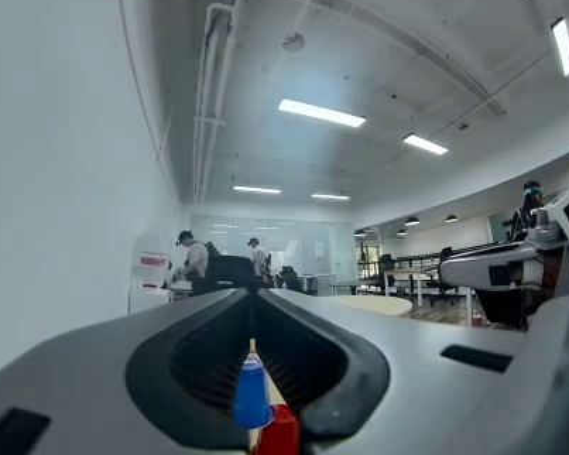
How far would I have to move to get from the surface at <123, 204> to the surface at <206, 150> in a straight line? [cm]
Roughly 208.7 cm in a straight line.

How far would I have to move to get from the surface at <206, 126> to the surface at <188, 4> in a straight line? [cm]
Roughly 147.5 cm in a straight line.

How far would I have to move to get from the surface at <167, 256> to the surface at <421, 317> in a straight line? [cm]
Roughly 417.3 cm in a straight line.

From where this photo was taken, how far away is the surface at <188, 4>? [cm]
Roughly 123.6 cm from the viewpoint.

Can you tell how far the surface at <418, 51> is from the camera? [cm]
Approximately 192.2 cm.

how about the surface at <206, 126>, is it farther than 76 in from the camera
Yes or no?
yes

